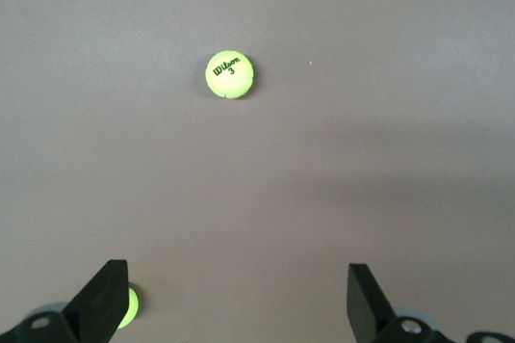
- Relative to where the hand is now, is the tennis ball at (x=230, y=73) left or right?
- Left.
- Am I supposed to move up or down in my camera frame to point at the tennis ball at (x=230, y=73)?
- Up.
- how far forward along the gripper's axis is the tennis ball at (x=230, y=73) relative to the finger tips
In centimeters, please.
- 36.6 centimetres.
